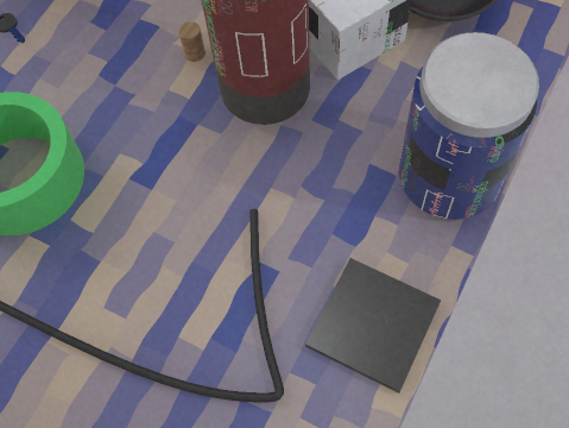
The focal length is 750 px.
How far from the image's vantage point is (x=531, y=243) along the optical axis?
1.421 meters

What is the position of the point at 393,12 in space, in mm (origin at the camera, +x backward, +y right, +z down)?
(-603, 89, -163)

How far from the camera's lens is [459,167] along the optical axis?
19.62 inches

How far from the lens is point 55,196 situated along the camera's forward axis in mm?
570

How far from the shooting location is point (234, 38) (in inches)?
20.63

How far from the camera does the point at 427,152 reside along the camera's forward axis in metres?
0.506

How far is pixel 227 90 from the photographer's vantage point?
598 mm

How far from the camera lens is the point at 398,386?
1.698 feet

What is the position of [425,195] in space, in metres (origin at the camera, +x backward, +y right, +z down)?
(-0.553, 0.104, -0.014)

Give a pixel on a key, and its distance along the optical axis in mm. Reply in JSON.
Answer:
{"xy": [8, 25], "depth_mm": 672}

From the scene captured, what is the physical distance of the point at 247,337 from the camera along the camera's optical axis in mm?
545
